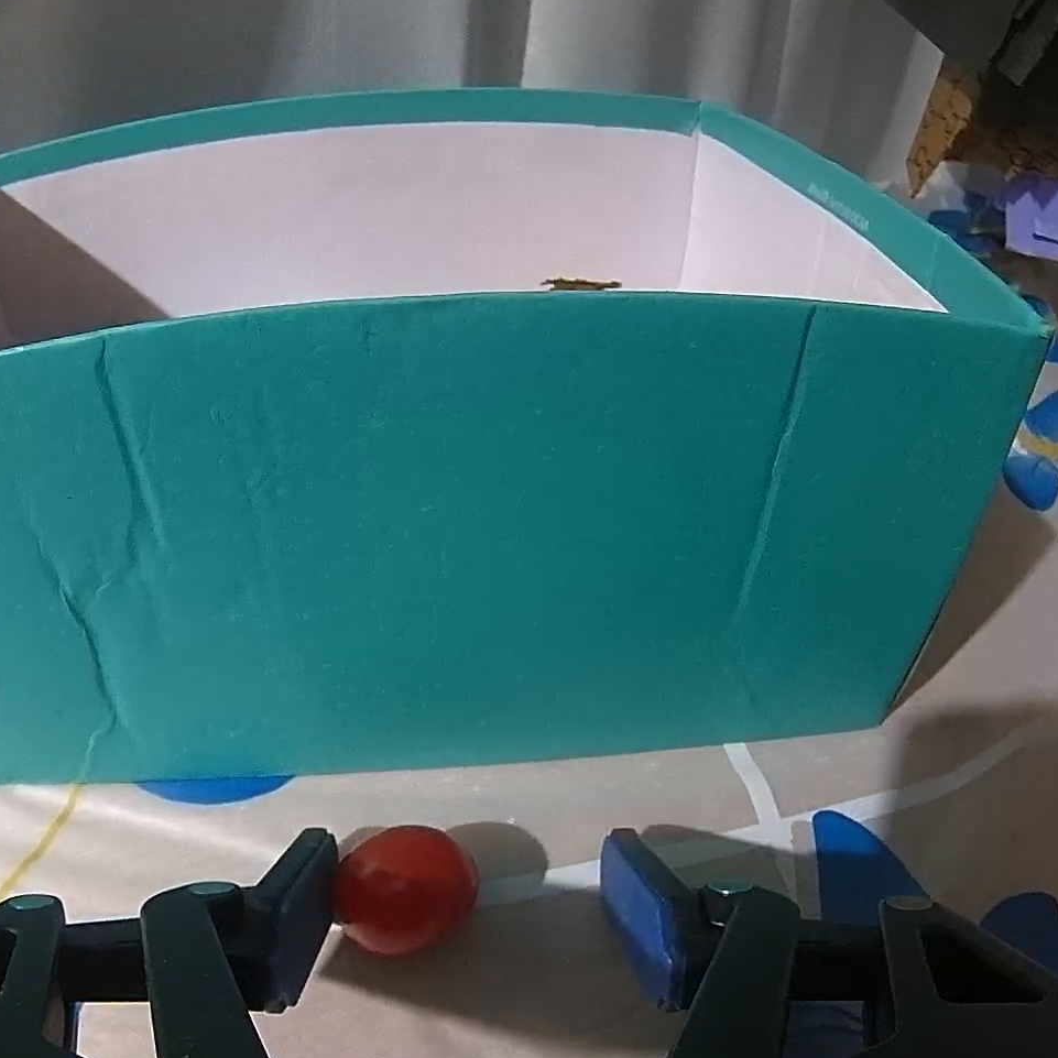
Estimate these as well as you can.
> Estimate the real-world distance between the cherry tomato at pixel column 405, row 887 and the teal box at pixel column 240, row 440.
Around 7.8 cm.
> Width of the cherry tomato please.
Around 2.5 cm.
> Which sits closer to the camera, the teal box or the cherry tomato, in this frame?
The teal box.
